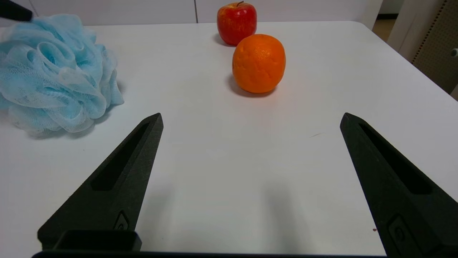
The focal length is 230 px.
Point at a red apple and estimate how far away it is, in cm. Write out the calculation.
Location: (236, 22)
Edge pixels: (217, 27), (256, 20)
Size in the image = √((256 − 217)² + (27 − 20)²) = 40 px
Physical size ≈ 7.7 cm
Distance = focal length × physical size / size in the image = 230 × 7.7 / 40 = 44.3 cm
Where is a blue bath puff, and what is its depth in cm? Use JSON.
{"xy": [59, 76], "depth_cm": 23.6}
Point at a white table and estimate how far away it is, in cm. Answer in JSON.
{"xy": [222, 172], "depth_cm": 23.4}
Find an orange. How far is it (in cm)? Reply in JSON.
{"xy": [258, 63], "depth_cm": 29.0}
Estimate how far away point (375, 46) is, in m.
0.46
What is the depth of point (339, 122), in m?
0.29
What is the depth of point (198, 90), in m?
0.35
